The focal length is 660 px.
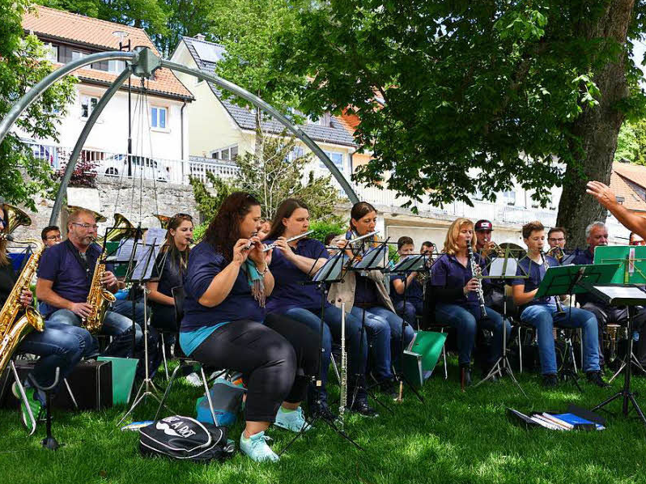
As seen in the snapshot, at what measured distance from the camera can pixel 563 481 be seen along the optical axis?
3976 mm

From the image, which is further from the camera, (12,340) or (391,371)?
(391,371)

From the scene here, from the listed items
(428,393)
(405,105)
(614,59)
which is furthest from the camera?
(405,105)

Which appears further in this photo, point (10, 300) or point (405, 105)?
point (405, 105)

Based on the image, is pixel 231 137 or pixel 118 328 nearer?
pixel 118 328

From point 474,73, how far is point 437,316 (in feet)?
14.3

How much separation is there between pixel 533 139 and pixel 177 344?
6112 mm

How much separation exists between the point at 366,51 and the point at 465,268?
5053 mm

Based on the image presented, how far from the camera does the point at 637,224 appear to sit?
411 cm

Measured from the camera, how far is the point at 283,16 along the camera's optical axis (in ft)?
95.1

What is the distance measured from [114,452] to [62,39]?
27890mm

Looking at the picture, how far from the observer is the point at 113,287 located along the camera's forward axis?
657cm

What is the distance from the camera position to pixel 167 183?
24.0 m

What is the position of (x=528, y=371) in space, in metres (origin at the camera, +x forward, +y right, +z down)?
(8.04, 2.53, 1.60)

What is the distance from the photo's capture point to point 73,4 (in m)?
34.3

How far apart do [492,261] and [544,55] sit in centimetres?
429

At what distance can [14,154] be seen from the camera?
13497 millimetres

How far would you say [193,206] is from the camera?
79.8ft

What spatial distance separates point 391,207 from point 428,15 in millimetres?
19406

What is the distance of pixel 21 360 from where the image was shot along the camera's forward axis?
19.8ft

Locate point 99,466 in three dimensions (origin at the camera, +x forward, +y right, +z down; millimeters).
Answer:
(4242, -1428, 1434)

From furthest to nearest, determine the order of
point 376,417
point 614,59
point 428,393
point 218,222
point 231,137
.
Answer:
point 231,137 > point 614,59 > point 428,393 > point 376,417 > point 218,222

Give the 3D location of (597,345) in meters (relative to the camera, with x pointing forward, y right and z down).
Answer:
(7.42, 3.13, 1.18)
